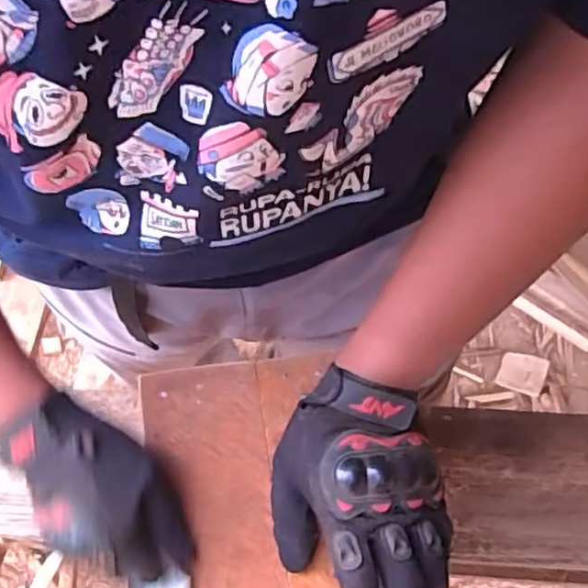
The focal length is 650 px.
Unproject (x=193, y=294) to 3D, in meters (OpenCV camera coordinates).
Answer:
(-0.083, 0.003, 0.513)

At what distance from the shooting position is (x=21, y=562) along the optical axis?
1.164 m

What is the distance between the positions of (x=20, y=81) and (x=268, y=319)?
0.340 m

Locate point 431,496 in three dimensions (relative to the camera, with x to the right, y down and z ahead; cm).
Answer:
(9.0, 13.9, 44.3)

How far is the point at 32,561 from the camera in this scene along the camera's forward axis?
1.165 m

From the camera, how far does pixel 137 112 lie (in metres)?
0.297

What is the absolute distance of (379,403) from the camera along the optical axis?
439 millimetres

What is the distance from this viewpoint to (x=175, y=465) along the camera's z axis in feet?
1.525

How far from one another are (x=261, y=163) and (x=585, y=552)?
52.8cm

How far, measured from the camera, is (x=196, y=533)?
1.450 feet

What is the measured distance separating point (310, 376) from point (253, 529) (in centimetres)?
12.5

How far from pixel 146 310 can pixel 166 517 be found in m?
0.177

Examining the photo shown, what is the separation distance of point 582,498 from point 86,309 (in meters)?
0.505

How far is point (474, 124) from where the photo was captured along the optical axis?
0.364m

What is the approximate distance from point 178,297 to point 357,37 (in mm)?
294

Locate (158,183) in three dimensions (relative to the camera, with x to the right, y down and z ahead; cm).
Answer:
(-7.3, -5.7, 34.3)

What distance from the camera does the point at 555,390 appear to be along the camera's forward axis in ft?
4.644

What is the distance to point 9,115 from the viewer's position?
276 mm
